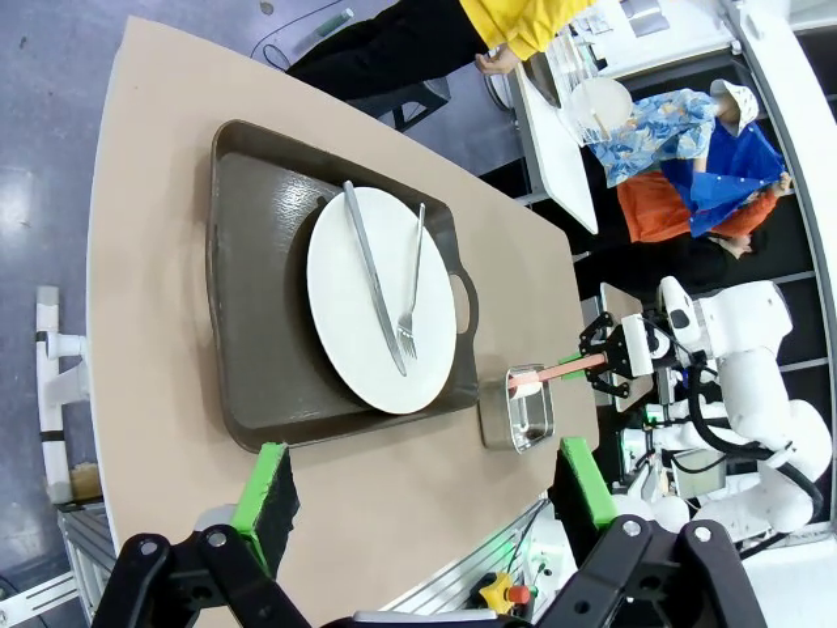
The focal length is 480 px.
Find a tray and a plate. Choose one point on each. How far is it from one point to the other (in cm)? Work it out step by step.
Tray: at (275, 182), depth ≈ 43.8 cm
Plate: at (347, 326), depth ≈ 46.7 cm
Gap across the image ≈ 15.7 cm
Depth gap = 46.7 - 43.8 = 2.9 cm
Distance = √(gap across the image² + depth gap²) = √(15.7² + 2.9²) = 16.0 cm
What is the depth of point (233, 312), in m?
0.379
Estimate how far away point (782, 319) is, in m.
0.511
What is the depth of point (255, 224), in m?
0.411
